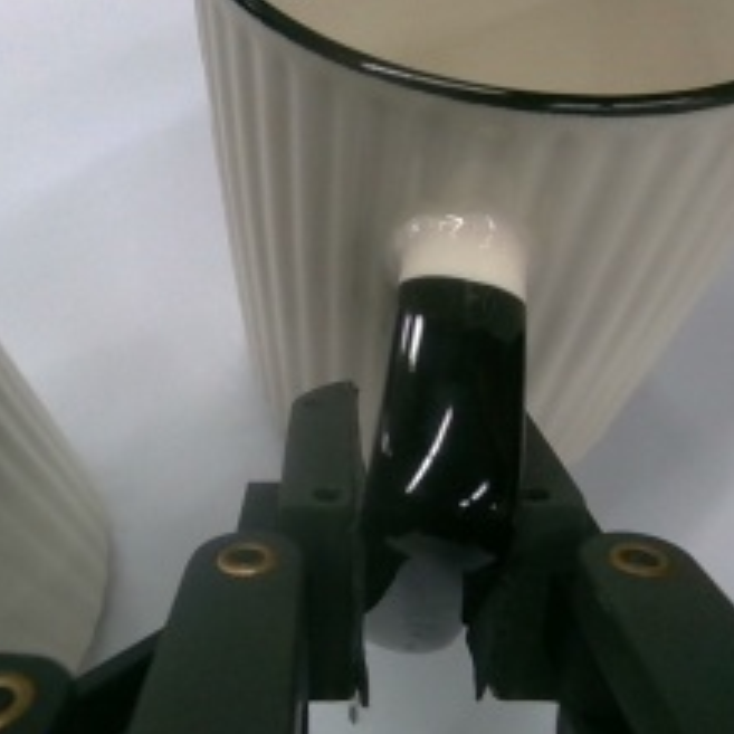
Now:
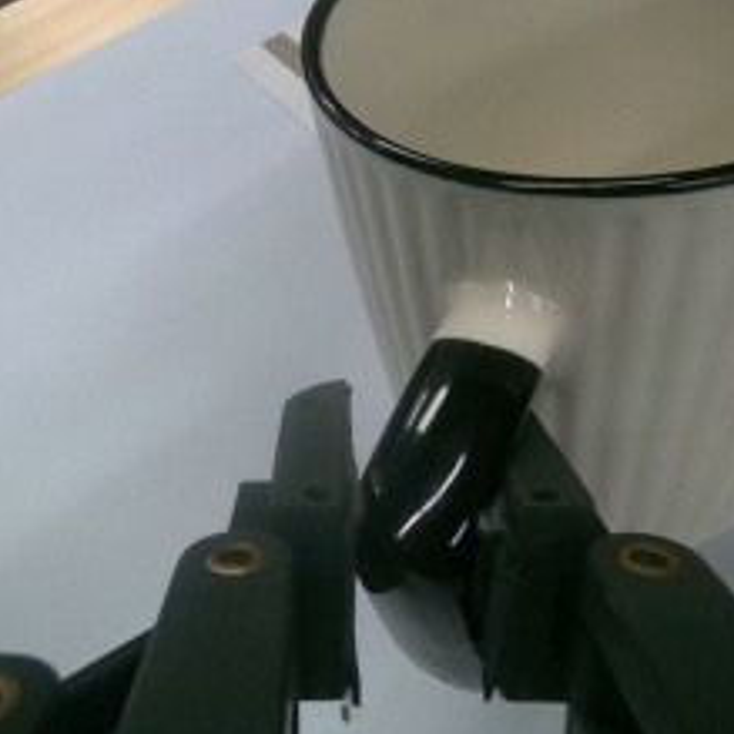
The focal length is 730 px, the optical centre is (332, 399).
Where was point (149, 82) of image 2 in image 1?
out of view
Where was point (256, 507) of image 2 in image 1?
on the gripper
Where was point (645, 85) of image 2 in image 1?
out of view
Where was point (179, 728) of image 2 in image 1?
on the gripper
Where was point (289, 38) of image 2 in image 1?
out of view
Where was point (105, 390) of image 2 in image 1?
[22, 67]
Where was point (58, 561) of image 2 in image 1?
out of view
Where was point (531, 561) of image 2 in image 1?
on the gripper
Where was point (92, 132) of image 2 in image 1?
out of view
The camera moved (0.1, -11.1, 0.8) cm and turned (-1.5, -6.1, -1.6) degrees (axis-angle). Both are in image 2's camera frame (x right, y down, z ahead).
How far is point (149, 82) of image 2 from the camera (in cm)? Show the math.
Match in image 1: out of view, so can't triangulate
Depth ≈ 29.5 cm
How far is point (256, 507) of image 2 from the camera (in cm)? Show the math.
Match in image 1: it moves with the camera, so can't triangulate
Depth ≈ 8.5 cm
